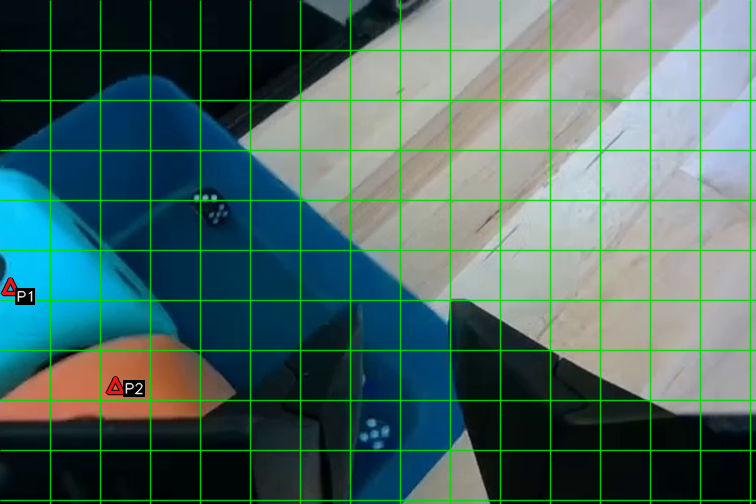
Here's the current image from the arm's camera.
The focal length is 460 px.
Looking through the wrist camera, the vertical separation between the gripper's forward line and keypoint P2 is 2 cm down.
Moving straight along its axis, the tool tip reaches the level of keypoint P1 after 2 cm.
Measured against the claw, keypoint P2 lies left.
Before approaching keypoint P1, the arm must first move 11 cm to the left and 0 cm up.
